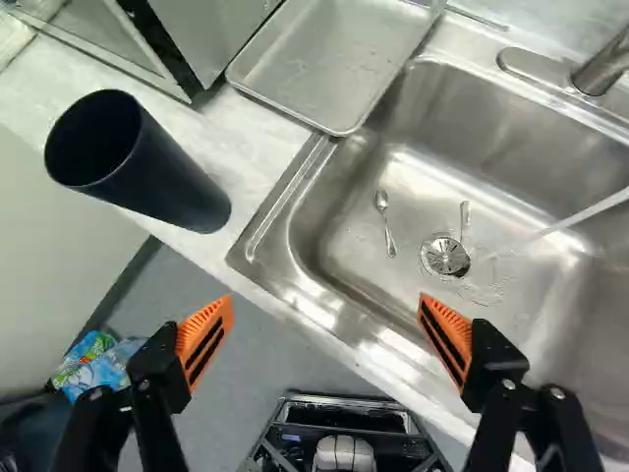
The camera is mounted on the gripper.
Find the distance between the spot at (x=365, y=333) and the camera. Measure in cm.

28.9 cm

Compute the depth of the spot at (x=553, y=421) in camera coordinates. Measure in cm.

8.8 cm

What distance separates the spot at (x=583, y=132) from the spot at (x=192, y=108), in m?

0.612 m

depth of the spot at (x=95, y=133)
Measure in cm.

20.8 cm

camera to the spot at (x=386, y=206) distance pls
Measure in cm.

53.4 cm

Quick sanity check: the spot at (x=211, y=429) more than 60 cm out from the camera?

Yes

